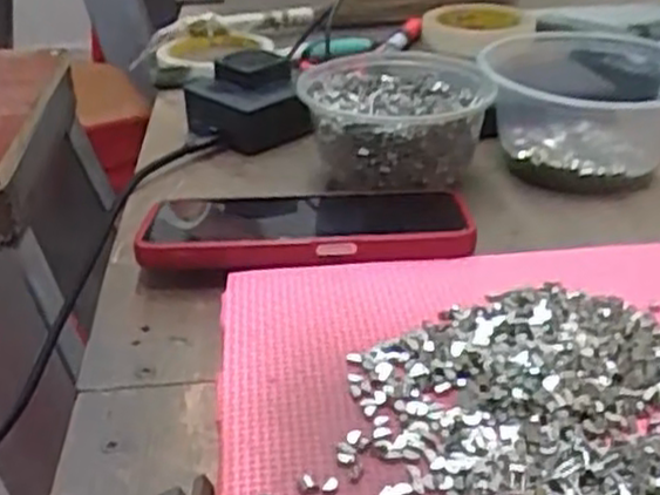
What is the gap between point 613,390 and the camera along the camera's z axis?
319 mm

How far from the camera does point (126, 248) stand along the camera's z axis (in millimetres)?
461

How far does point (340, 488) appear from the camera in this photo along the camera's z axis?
0.954ft

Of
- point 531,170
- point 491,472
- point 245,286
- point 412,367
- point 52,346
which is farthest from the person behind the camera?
point 52,346

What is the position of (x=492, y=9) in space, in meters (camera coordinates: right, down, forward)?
(0.143, -0.208, 0.758)

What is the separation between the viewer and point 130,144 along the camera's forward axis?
1094 millimetres

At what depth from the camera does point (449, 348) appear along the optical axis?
347 mm

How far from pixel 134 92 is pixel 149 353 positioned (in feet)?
3.853

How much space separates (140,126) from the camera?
3.687ft

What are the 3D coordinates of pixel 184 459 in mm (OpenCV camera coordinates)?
(-54, 79, 329)

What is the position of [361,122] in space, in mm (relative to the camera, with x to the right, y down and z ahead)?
(17, -68, 477)

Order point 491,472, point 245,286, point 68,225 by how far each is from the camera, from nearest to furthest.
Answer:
point 491,472, point 245,286, point 68,225

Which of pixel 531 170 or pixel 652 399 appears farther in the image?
pixel 531 170

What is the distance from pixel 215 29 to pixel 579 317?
0.497m

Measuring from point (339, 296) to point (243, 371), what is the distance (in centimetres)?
6.6

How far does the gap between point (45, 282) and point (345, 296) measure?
40.7 cm

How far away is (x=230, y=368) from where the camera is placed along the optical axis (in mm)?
355

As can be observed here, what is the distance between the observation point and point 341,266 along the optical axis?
1.377ft

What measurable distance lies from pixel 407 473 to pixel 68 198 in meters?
0.744

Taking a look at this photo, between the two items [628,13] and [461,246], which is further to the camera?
[628,13]

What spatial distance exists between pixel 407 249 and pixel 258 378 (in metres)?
0.111

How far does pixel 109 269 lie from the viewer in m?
0.461

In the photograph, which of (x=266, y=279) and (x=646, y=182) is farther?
(x=646, y=182)
